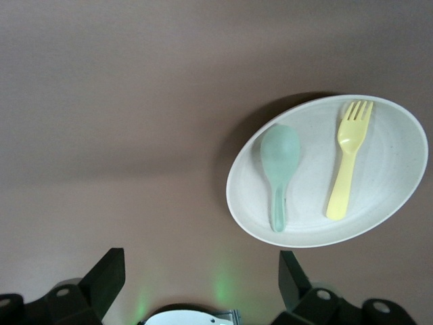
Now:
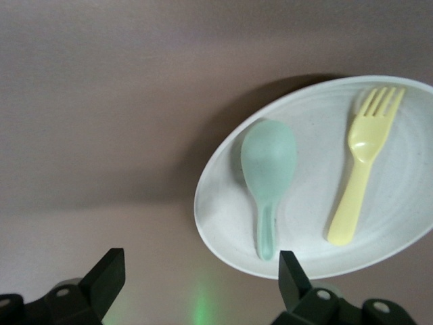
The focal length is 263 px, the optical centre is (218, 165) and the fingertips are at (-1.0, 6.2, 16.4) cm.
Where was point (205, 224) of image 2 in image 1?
[233, 202]
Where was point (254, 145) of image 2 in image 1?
[269, 142]
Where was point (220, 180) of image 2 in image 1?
[244, 169]
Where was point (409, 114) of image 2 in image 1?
[380, 118]
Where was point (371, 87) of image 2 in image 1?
[350, 101]
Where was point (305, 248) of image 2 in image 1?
[309, 222]
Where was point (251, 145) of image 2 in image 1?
[267, 143]
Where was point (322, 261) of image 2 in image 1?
[322, 233]
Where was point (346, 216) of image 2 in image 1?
[339, 196]
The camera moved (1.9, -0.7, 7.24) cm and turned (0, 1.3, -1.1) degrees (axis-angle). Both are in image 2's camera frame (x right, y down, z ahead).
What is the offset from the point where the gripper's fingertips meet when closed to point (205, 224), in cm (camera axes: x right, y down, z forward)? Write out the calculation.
Match in image 1: (233, 202)
Lens distortion: small
Without the rotation = (233, 202) rotated by (0, -1.3, 1.1) degrees = (226, 202)
Shift in y = 202 - 224 = -22 px
Pixels from centre = 202 - 165 = 37 px
Depth = (focal length * move down - pixels from centre * move ahead) / shift = (263 * (-0.7) - 37 * 7.24) / (-22) = (-184.1 - 267.88) / (-22) = -451.98 / (-22) = 20.5 cm
Right of the camera = (x - centre x) * depth / focal length = (205 - 218) * 20.5 / 263 = -1.0 cm
Down from the camera = (y - centre y) * depth / focal length = (224 - 165) * 20.5 / 263 = 4.6 cm
From the fingertips = (right, down, depth) - fingertips = (-1.0, 4.6, 20.5) - (-1.0, 6.2, 16.4) = (0.0, -1.6, 4.1) cm
Between the fingers? no
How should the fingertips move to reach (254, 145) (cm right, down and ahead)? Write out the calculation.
Match in image 1: (269, 142)
Lens distortion: small
Without the rotation = (269, 142) rotated by (0, -1.3, 1.1) degrees = (263, 143)
Shift in x = 263 - 254 = 9 px, too small to triangulate
Depth by eye ~ 17.3 cm
Right of the camera = (x - centre x) * depth / focal length = (254 - 218) * 17.3 / 263 = 2.4 cm
Down from the camera = (y - centre y) * depth / focal length = (145 - 165) * 17.3 / 263 = -1.3 cm
From the fingertips = (right, down, depth) - fingertips = (2.4, -1.3, 17.3) - (-1.0, 6.2, 16.4) = (3.4, -7.5, 0.9) cm
Between the fingers? no
